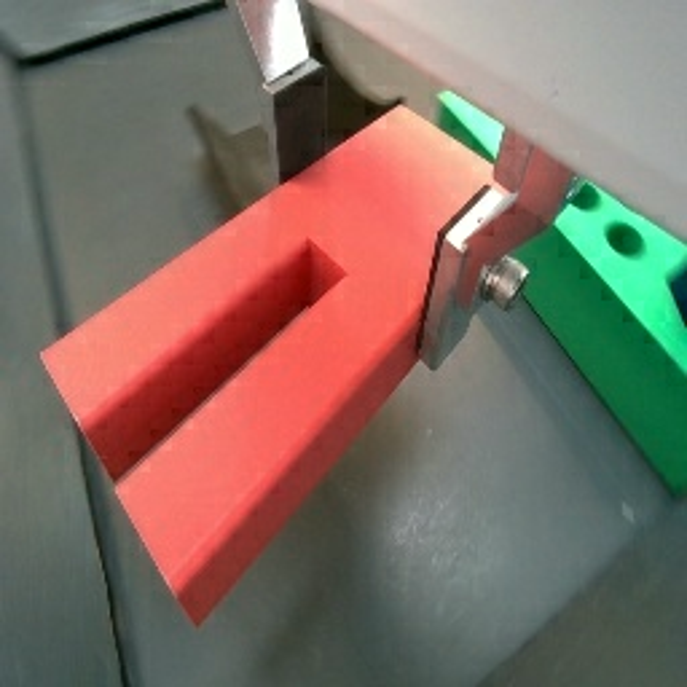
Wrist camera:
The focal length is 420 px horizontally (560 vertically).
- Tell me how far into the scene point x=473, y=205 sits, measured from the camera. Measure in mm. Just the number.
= 115
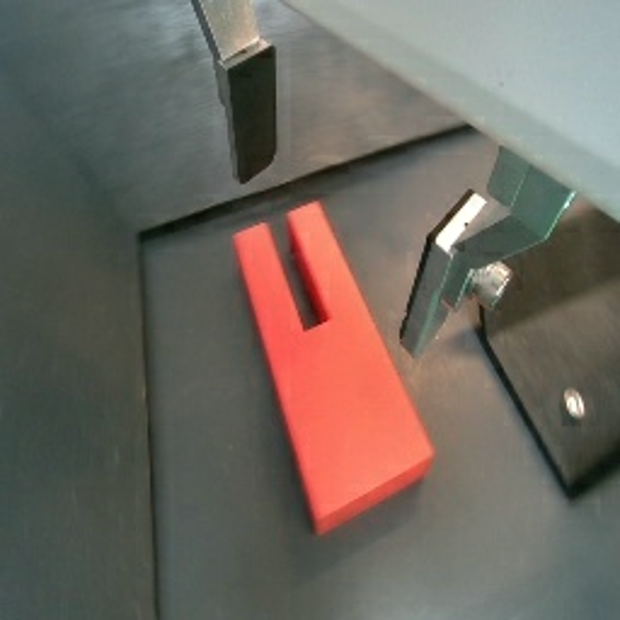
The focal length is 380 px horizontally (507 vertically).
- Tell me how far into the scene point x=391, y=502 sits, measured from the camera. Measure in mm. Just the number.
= 198
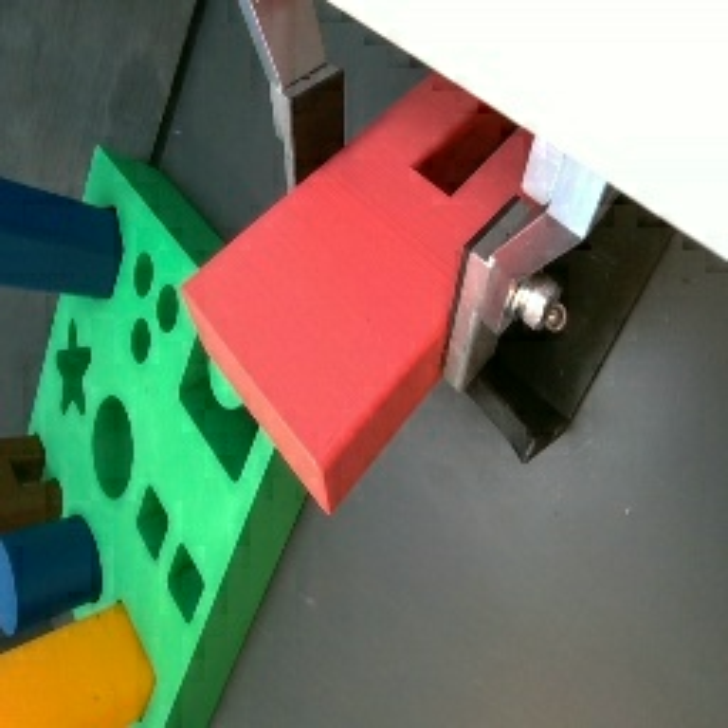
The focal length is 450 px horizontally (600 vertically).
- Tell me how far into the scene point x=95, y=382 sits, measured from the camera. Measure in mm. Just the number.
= 314
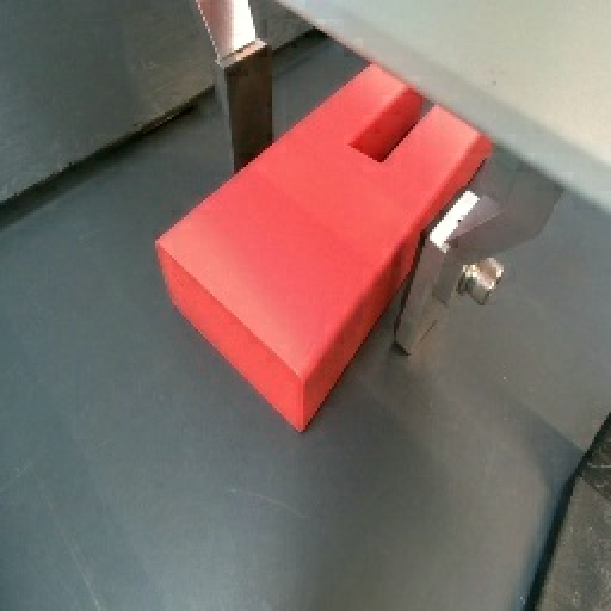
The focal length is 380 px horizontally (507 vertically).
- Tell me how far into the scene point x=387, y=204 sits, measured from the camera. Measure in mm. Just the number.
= 131
